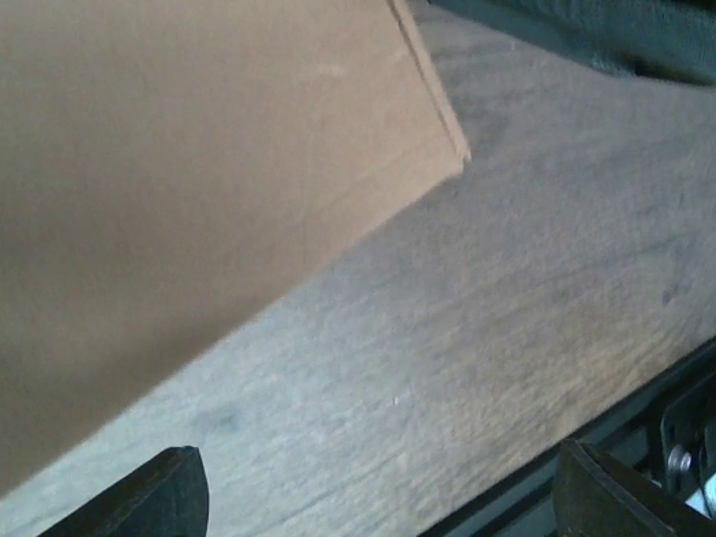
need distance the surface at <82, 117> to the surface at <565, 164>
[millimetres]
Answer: Roughly 222 mm in a straight line.
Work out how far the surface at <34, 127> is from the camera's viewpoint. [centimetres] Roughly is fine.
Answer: Roughly 11 cm.
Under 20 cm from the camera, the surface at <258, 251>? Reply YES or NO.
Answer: YES
